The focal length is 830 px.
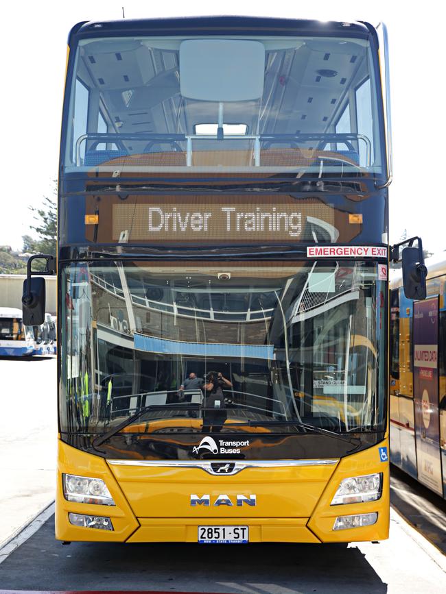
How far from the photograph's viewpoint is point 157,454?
6.45m

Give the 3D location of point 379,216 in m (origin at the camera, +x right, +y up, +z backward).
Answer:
(1.25, 0.65, -6.66)

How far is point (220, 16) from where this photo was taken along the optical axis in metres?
7.18

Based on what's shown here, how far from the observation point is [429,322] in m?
9.84

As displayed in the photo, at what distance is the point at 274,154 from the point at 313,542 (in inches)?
121

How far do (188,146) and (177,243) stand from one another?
0.82m

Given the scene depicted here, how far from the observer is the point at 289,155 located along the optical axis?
22.2ft

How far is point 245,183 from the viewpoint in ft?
21.9

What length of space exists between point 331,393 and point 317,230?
1.30 metres

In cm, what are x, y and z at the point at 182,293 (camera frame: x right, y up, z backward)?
(-32, 3, -655)

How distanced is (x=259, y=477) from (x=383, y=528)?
1.06m

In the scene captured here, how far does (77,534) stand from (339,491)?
81.2 inches

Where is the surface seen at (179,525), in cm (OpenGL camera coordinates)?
(-34, -177, -643)

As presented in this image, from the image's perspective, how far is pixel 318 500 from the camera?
21.0 ft

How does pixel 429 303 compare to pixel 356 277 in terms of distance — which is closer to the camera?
pixel 356 277

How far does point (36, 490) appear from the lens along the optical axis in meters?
10.9

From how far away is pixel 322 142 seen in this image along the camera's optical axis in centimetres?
690

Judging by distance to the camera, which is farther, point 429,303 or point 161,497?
point 429,303

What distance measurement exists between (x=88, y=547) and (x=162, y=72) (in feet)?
14.9

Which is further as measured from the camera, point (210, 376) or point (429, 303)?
point (429, 303)

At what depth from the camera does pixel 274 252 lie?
6.60 meters
